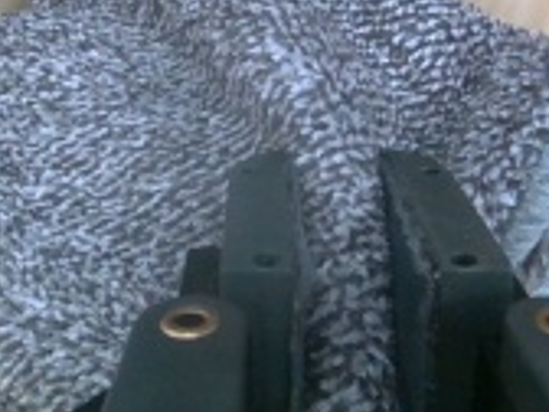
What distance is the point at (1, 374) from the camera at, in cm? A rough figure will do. 9 cm.
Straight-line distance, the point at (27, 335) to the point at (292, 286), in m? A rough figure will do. 0.04 m.
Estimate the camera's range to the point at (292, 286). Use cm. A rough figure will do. 7 cm.
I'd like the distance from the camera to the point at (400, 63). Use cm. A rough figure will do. 11 cm.
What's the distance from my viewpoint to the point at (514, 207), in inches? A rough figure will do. 4 in.
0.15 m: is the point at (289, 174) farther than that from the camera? No.
